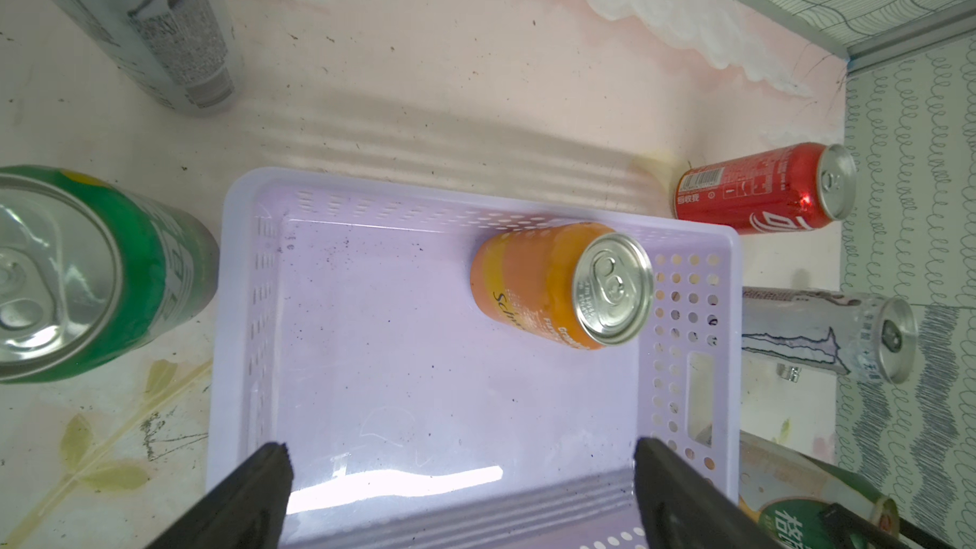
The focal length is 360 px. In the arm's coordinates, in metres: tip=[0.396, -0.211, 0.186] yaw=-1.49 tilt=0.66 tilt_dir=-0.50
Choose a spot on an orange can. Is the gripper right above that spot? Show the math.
Orange can: at (562, 282)
Spot straight below the gripper: (368, 352)
Gap right in the image ≈ 0.076 m
Gap up in the image ≈ 0.044 m
Image right, in the arm's axes = (cos(yaw), sin(yaw)) = (cos(-1.49), sin(-1.49)) = (0.081, -0.997)
Image up, in the arm's axes = (-sin(yaw), cos(yaw)) = (0.997, 0.081)
Move = gap right × image right + gap up × image up = 0.076 × (0.081, -0.997) + 0.044 × (0.997, 0.081) = (0.050, -0.072) m
Target = tip + move = (0.396, -0.211) + (0.050, -0.072) = (0.446, -0.283) m
Distance to move = √(0.050² + (-0.072)²) = 0.088 m
Lined up (within 0.02 m)? 0.088 ≥ 0.02, so no
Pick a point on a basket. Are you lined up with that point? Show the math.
Basket: at (459, 431)
Spot straight below the gripper: (368, 352)
Gap right in the image ≈ 0.068 m
Gap up in the image ≈ -0.061 m
Image right, in the arm's axes = (cos(yaw), sin(yaw)) = (cos(-1.49), sin(-1.49)) = (0.081, -0.997)
Image up, in the arm's axes = (-sin(yaw), cos(yaw)) = (0.997, 0.081)
Move = gap right × image right + gap up × image up = 0.068 × (0.081, -0.997) + (-0.061) × (0.997, 0.081) = (-0.055, -0.073) m
Target = tip + move = (0.396, -0.211) + (-0.055, -0.073) = (0.341, -0.284) m
Distance to move = √((-0.055)² + (-0.073)²) = 0.091 m
Lined up (within 0.02 m)? 0.091 ≥ 0.02, so no
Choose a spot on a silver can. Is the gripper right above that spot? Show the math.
Silver can: at (848, 333)
Spot straight below the gripper: (368, 352)
Gap right in the image ≈ 0.295 m
Gap up in the image ≈ 0.011 m
Image right, in the arm's axes = (cos(yaw), sin(yaw)) = (cos(-1.49), sin(-1.49)) = (0.081, -0.997)
Image up, in the arm's axes = (-sin(yaw), cos(yaw)) = (0.997, 0.081)
Move = gap right × image right + gap up × image up = 0.295 × (0.081, -0.997) + 0.011 × (0.997, 0.081) = (0.035, -0.293) m
Target = tip + move = (0.396, -0.211) + (0.035, -0.293) = (0.431, -0.504) m
Distance to move = √(0.035² + (-0.293)²) = 0.295 m
Lined up (within 0.02 m)? 0.295 ≥ 0.02, so no
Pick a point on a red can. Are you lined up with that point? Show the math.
Red can: at (791, 188)
Spot straight below the gripper: (368, 352)
Gap right in the image ≈ 0.296 m
Gap up in the image ≈ 0.109 m
Image right, in the arm's axes = (cos(yaw), sin(yaw)) = (cos(-1.49), sin(-1.49)) = (0.081, -0.997)
Image up, in the arm's axes = (-sin(yaw), cos(yaw)) = (0.997, 0.081)
Move = gap right × image right + gap up × image up = 0.296 × (0.081, -0.997) + 0.109 × (0.997, 0.081) = (0.133, -0.286) m
Target = tip + move = (0.396, -0.211) + (0.133, -0.286) = (0.529, -0.497) m
Distance to move = √(0.133² + (-0.286)²) = 0.315 m
Lined up (within 0.02 m)? 0.315 ≥ 0.02, so no
